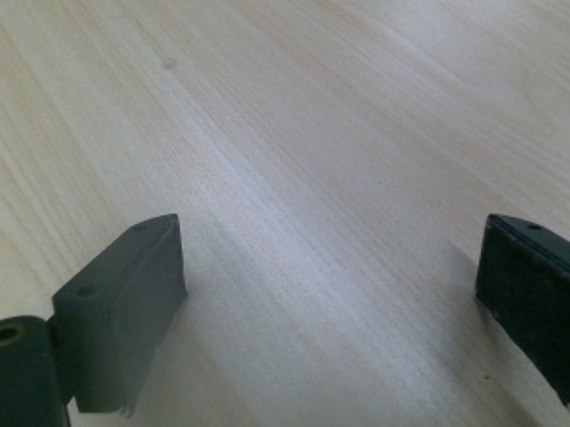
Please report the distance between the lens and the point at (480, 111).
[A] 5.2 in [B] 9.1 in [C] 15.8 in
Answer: [A] 5.2 in
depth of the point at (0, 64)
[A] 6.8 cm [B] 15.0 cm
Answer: [B] 15.0 cm
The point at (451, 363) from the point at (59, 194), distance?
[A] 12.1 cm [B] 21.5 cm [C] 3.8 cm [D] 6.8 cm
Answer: [A] 12.1 cm
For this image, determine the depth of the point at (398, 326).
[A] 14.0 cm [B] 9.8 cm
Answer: [B] 9.8 cm
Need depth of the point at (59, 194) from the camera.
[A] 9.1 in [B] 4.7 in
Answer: [B] 4.7 in
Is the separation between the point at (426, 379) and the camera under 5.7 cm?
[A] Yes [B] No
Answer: [B] No
